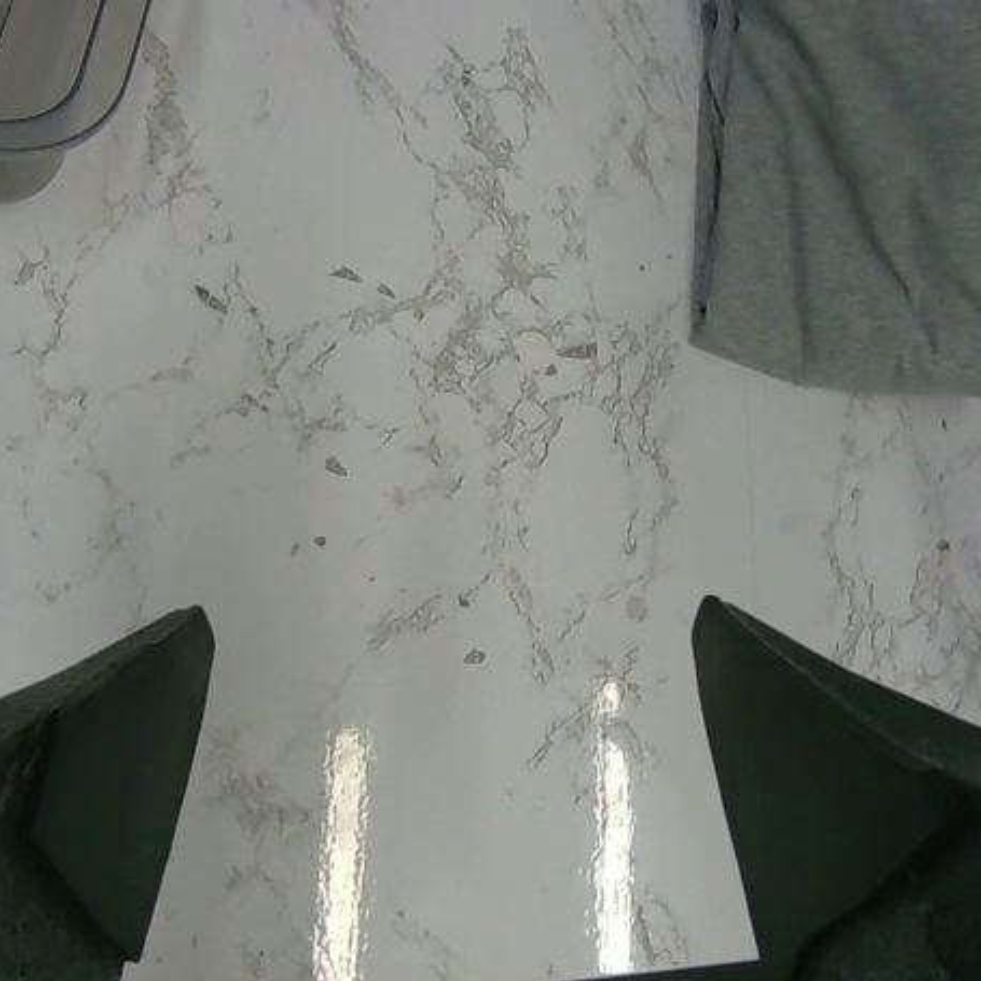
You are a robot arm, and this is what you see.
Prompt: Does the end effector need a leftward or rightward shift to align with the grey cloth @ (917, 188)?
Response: Right

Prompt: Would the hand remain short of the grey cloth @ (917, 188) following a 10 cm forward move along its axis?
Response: Yes

